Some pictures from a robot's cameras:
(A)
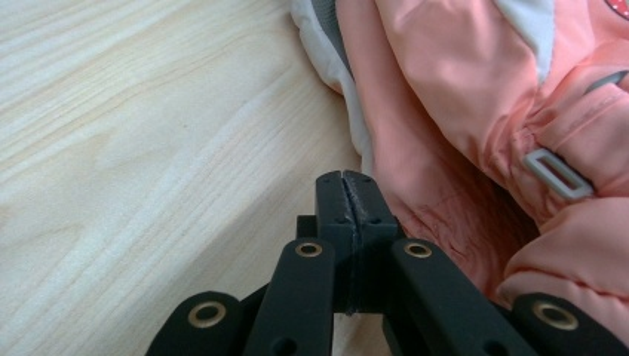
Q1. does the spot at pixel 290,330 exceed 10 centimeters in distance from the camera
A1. no

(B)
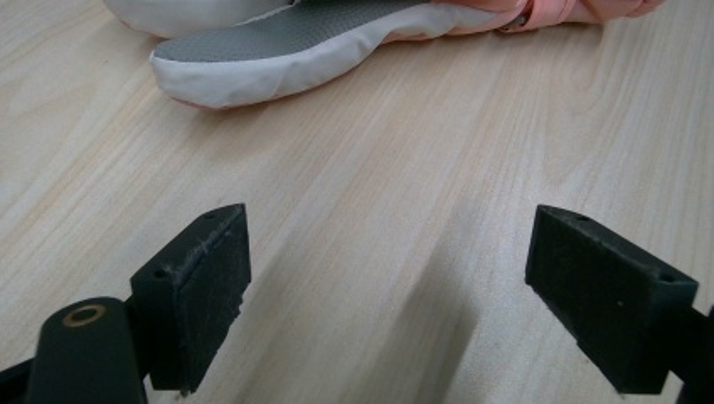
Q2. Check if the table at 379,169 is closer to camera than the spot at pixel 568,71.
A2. yes

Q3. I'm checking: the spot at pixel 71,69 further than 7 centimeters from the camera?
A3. yes

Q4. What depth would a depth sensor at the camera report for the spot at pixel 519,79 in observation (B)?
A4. Close to 15.9 centimeters.

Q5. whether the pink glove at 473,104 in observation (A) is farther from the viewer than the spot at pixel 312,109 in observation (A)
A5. no

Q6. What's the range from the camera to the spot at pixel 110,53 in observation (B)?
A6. Maybe 14.0 centimeters.

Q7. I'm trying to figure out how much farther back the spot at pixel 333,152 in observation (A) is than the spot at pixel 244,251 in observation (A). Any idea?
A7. About 2.7 centimeters further away.

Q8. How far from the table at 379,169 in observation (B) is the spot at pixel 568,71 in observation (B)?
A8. I'd say 10.3 centimeters.

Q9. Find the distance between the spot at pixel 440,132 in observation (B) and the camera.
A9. Somewhere near 14.3 centimeters.

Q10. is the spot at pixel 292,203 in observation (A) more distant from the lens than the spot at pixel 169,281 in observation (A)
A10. yes

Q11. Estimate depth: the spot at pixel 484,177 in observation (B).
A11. The spot at pixel 484,177 in observation (B) sits about 13.8 centimeters away.

